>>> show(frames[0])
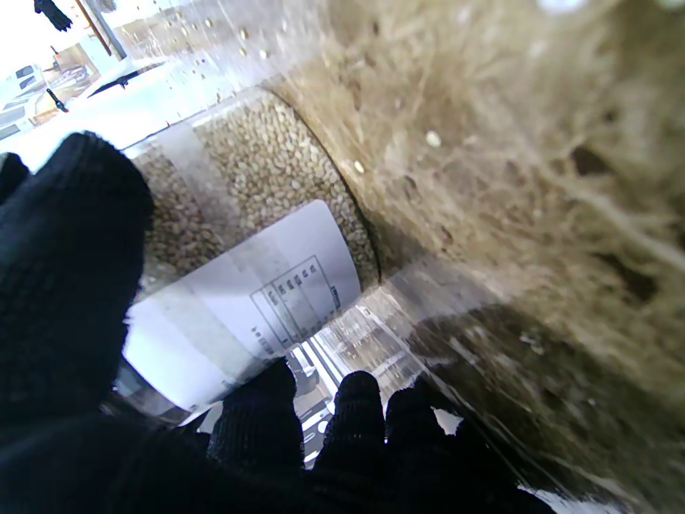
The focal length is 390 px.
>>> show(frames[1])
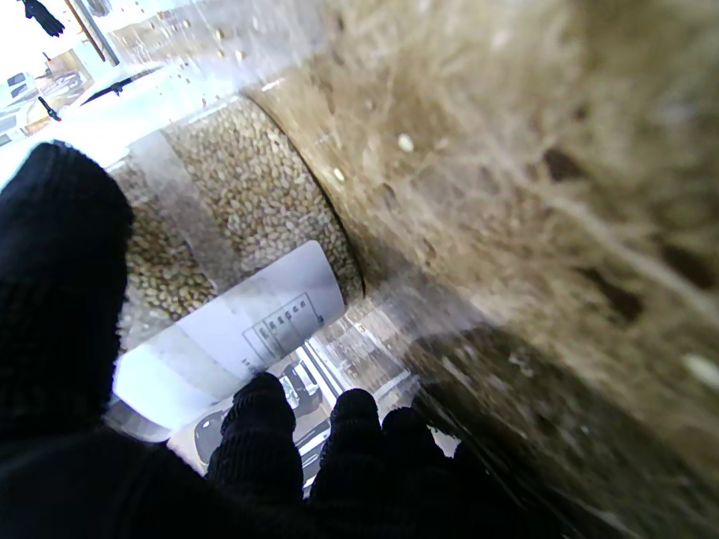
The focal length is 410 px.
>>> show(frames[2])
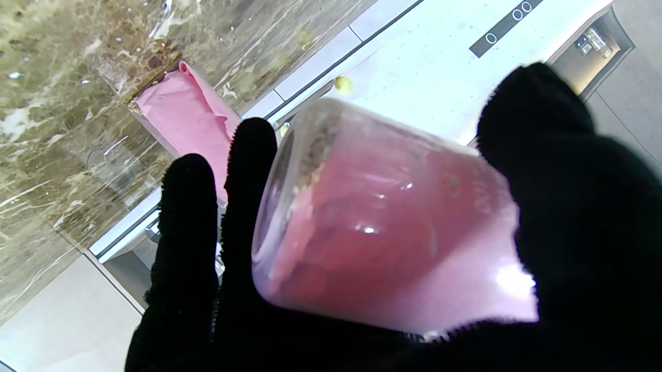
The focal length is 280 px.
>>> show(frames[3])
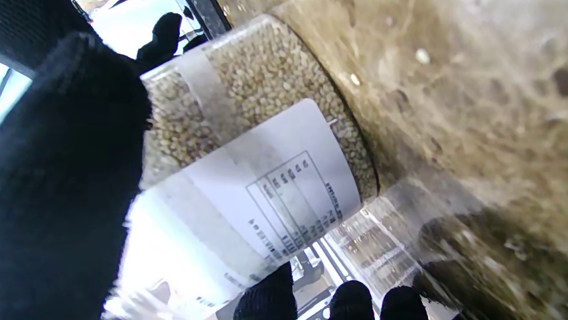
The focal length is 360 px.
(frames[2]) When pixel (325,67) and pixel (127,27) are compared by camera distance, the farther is pixel (325,67).
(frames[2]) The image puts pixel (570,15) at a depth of 0.741m.
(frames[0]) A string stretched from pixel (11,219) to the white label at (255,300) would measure 0.051m.
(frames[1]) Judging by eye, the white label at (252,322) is 0.099m from the camera.
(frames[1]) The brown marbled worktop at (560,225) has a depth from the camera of 0.047m.
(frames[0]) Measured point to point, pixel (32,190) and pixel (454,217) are 0.074m apart.
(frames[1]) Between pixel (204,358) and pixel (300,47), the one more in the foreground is pixel (300,47).
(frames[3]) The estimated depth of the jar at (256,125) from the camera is 0.102m.
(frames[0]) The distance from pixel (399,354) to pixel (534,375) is 0.075m.
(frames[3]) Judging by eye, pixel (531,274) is 0.065m from the camera.
